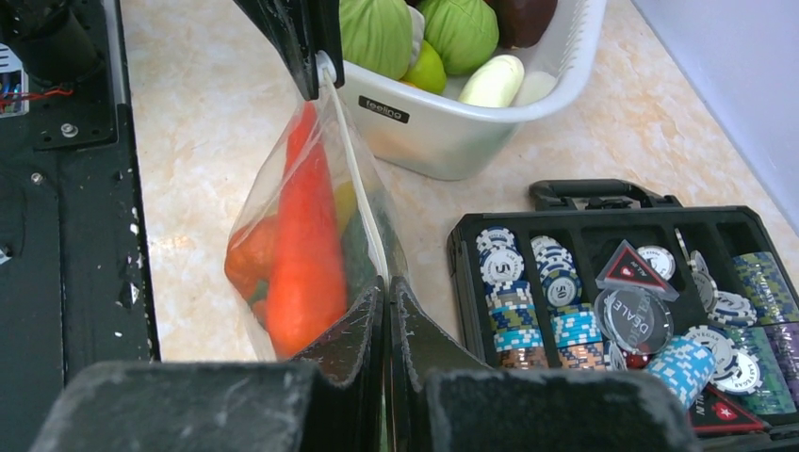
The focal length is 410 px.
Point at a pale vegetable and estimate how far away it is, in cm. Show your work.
Location: (492, 87)
Edge pixels: (475, 72), (516, 94)
Size in pixels = √((516 − 475)² + (94 − 72)²) = 47 px
True size ≈ 5.1 cm
Depth = focal length × true size ÷ size in pixels = 410 × 5.1 ÷ 47 = 44.5 cm
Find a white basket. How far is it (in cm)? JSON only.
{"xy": [436, 136], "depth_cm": 35.1}
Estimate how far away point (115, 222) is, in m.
0.371
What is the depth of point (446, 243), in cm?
41.2
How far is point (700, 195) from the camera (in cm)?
49.1
